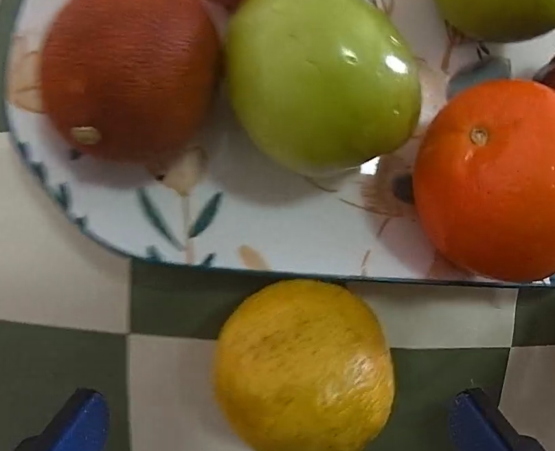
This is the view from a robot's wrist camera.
Along the optical axis, what's the offset from the point at [245, 407] to the point at [74, 245]?
A. 4.2 centimetres
B. 8.7 centimetres
C. 2.9 centimetres
D. 6.1 centimetres
Answer:
A.
How far is the point at [61, 441] to the point at [245, 407]?
A. 2.9 centimetres
B. 4.7 centimetres
Answer:
B.
I need to know which of the point at [114, 366] and the point at [297, 89] is farther from the camera.
A. the point at [297, 89]
B. the point at [114, 366]
Answer:
B.
Where along the depth axis is the point at [61, 441], counting from the camera?
A. 13.3 centimetres
B. 7.6 centimetres
Answer:
B.
Give the depth of the point at [431, 397] relative to the camera.
A. 3.7 centimetres
B. 15.4 centimetres
C. 9.6 centimetres
D. 6.0 centimetres
Answer:
B.
What depth does the camera see the point at [477, 64] at?
A. 58.7 centimetres
B. 29.7 centimetres
C. 15.0 centimetres
Answer:
C.
What is the true 3D distance from the point at [431, 397] to the point at [114, 366]?
A. 6.3 centimetres
B. 12.7 centimetres
Answer:
B.
